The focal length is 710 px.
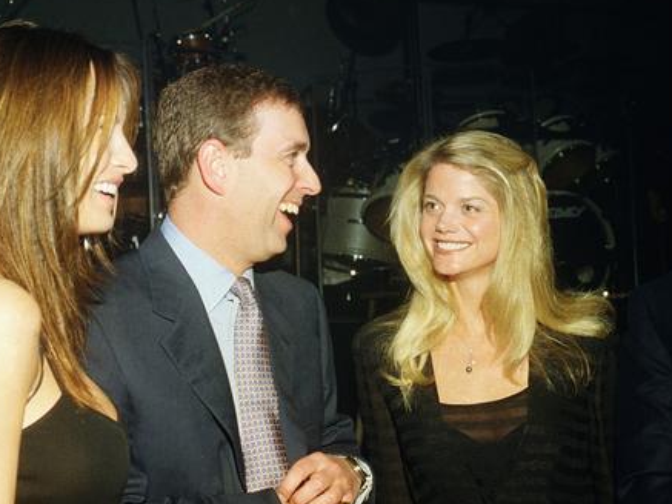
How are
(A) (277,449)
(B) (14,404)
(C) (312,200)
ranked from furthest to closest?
1. (C) (312,200)
2. (A) (277,449)
3. (B) (14,404)

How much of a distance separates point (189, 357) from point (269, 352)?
33cm

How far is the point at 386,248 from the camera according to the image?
7766 mm

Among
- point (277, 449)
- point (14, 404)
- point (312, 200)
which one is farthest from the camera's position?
point (312, 200)

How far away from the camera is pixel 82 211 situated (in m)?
1.70

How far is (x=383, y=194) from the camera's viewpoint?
283 inches

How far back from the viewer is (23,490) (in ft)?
4.47

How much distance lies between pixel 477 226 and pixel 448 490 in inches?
35.8

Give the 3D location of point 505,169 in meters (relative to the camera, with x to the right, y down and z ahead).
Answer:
(0.61, -0.30, 2.54)

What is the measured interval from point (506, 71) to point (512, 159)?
597 centimetres

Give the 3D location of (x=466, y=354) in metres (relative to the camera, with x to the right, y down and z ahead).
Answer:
(0.46, 0.36, 2.48)

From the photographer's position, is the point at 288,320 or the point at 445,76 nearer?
the point at 288,320

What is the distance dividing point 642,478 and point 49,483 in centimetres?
155

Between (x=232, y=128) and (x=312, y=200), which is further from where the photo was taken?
(x=312, y=200)

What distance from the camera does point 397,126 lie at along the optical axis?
28.2ft

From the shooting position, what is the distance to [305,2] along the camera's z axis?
7.71m

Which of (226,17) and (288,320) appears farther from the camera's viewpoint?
(226,17)

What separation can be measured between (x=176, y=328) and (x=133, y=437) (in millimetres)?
303

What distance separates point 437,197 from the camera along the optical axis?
258 centimetres

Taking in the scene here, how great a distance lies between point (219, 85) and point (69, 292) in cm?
103

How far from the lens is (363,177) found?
8.12 m

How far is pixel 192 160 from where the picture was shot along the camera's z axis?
2.33 metres

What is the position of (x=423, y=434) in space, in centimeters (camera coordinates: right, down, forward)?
(28, 59, 227)
